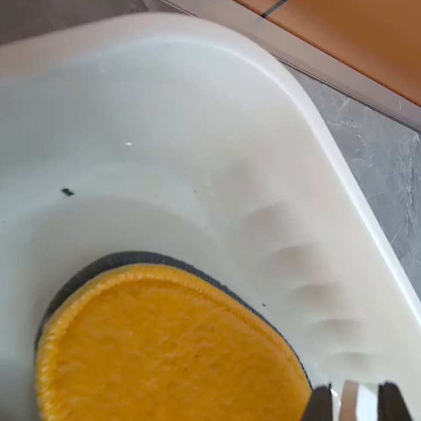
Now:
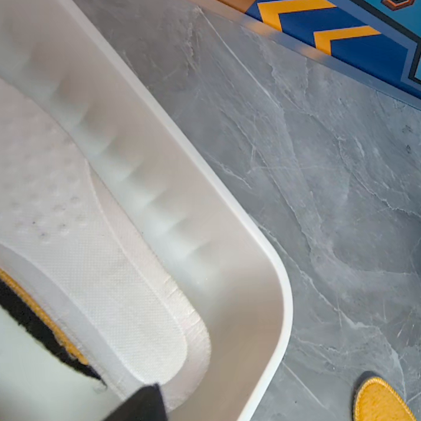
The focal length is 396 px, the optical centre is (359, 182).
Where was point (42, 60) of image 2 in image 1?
[323, 296]
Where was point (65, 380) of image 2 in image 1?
out of view
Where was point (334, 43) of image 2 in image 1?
out of view
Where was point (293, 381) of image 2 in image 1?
out of view
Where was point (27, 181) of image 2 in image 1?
out of view
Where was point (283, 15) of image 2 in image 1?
out of view
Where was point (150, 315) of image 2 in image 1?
out of view
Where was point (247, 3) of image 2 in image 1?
out of view
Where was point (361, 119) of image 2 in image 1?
out of view
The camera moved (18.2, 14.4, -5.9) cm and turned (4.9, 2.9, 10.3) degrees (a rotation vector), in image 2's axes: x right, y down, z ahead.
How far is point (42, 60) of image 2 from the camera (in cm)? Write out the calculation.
Same point in image 1: (323, 296)
Lens distortion: small, but non-square pixels can throw off triangulation
Depth ≈ 24.8 cm
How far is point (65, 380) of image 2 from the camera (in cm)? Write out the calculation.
Same point in image 1: out of view, so can't triangulate
Depth ≈ 22.7 cm
